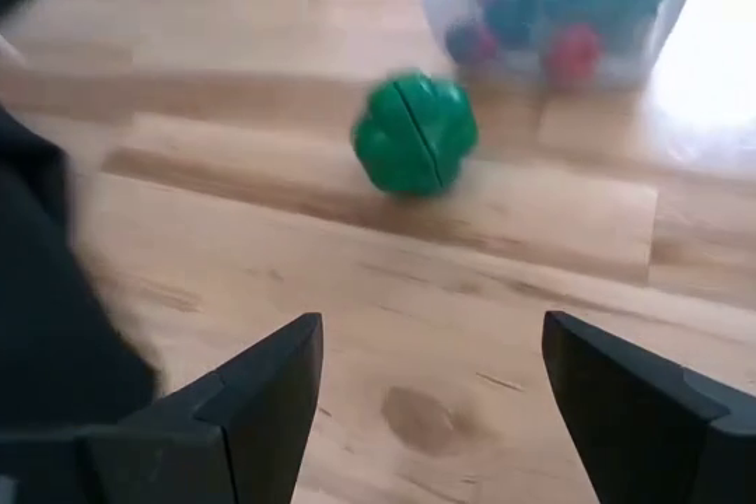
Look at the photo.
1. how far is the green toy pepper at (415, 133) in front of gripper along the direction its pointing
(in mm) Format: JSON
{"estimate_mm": 73}
